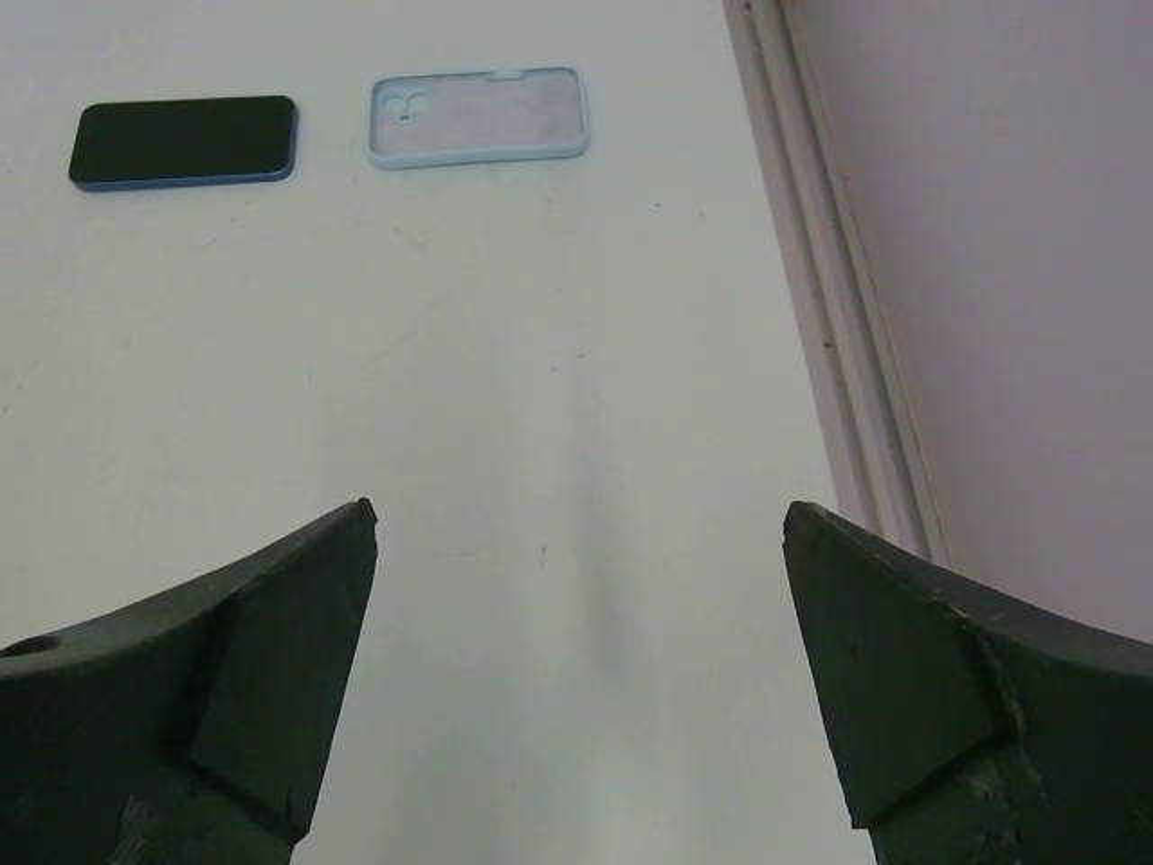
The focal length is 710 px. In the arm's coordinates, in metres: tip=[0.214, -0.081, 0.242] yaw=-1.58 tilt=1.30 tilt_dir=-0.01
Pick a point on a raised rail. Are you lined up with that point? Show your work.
Raised rail: at (829, 291)
Spot straight below the gripper: (581, 648)
Gap right in the picture ≈ 0.159 m
Gap up in the picture ≈ 0.220 m
Picture right, in the arm's axes = (cos(yaw), sin(yaw)) = (cos(-1.58), sin(-1.58)) = (-0.009, -1.000)
Picture up, in the arm's axes = (-sin(yaw), cos(yaw)) = (1.000, -0.009)
Move = gap right * picture right + gap up * picture up = 0.159 * (-0.009, -1.000) + 0.220 * (1.000, -0.009) = (0.219, -0.161) m
Goal = tip + move = (0.214, -0.081) + (0.219, -0.161) = (0.433, -0.242) m
Length of the move = sqrt(0.219^2 + (-0.161)^2) = 0.272 m
Lined up (within 0.02 m)? 0.272 >= 0.02, so no
